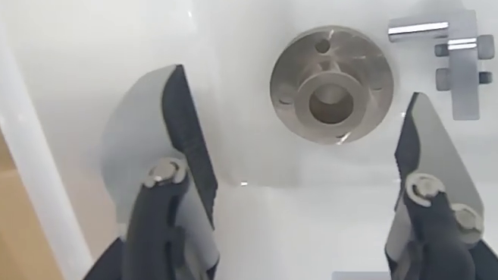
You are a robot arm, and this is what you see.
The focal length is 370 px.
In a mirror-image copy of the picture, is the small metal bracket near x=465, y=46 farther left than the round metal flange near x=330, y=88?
yes
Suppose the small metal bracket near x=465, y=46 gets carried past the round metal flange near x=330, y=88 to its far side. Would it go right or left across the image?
left
